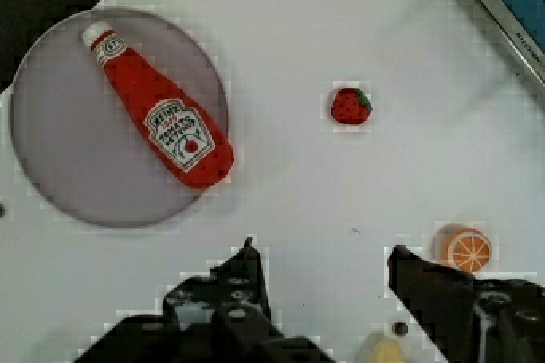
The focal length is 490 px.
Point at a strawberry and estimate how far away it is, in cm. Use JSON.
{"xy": [351, 105], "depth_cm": 55.7}
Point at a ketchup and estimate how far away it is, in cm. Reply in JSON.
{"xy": [158, 112], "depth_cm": 47.3}
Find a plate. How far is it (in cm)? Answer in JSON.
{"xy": [61, 160], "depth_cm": 53.0}
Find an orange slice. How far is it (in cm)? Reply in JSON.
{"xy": [467, 249], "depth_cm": 56.0}
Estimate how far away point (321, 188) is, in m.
0.56
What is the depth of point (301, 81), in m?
0.56
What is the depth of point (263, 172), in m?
0.56
